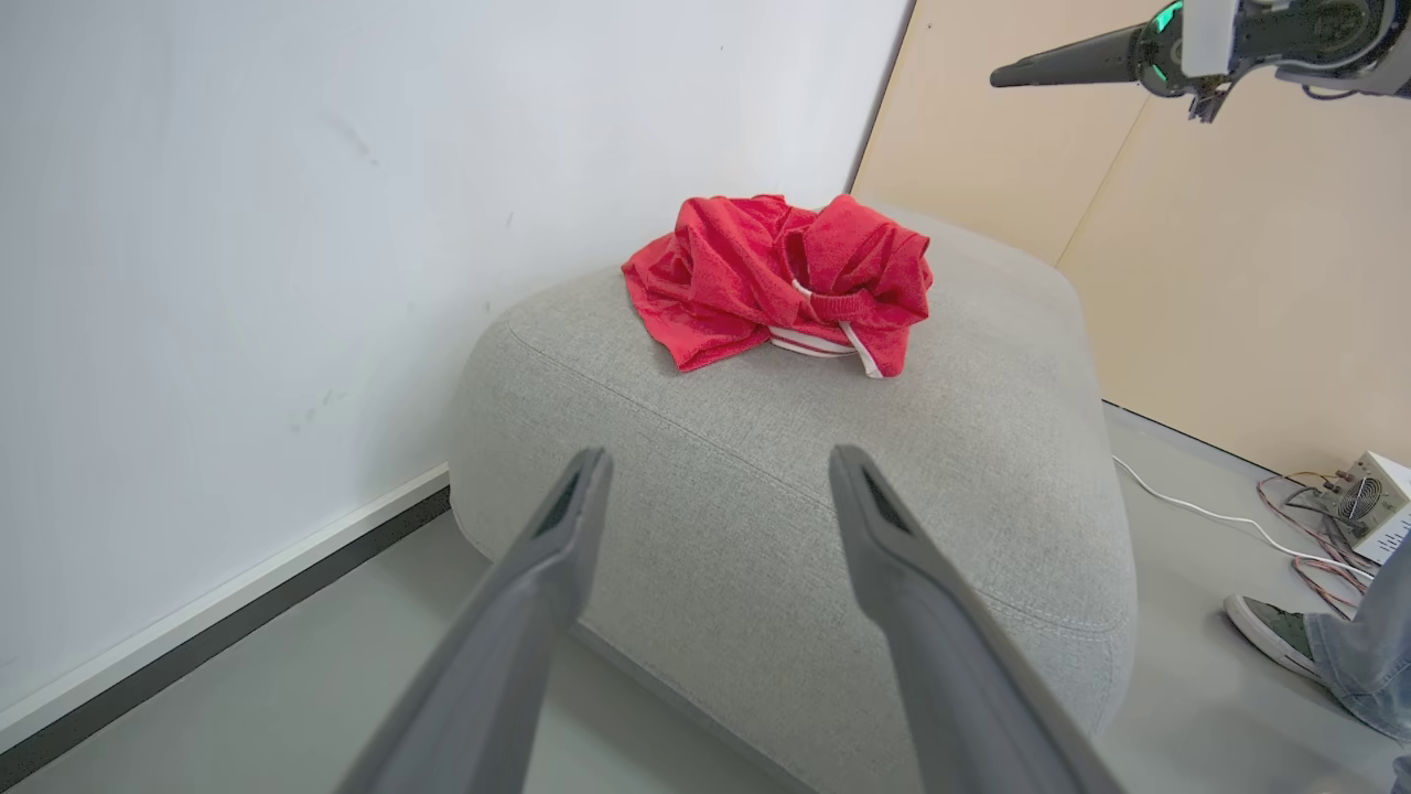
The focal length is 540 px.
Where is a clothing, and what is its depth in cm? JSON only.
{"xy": [761, 276], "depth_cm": 40.2}
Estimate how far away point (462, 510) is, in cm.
50.3
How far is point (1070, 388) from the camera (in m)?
0.51
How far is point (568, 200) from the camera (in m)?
0.63
